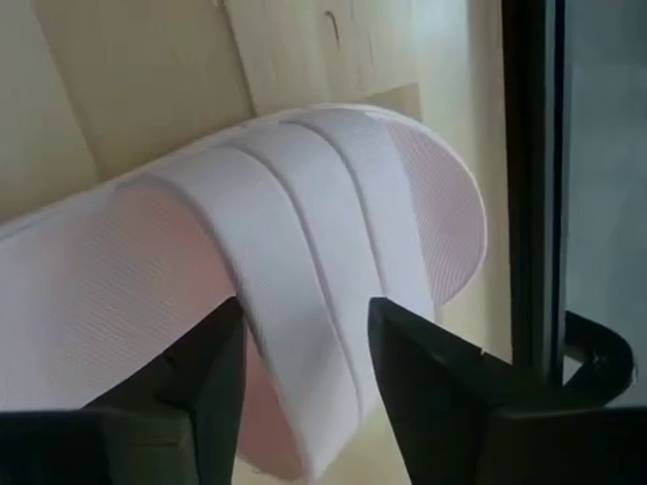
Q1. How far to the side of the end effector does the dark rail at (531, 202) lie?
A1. 0.118 metres right

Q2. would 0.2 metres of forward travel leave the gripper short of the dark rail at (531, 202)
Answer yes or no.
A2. No

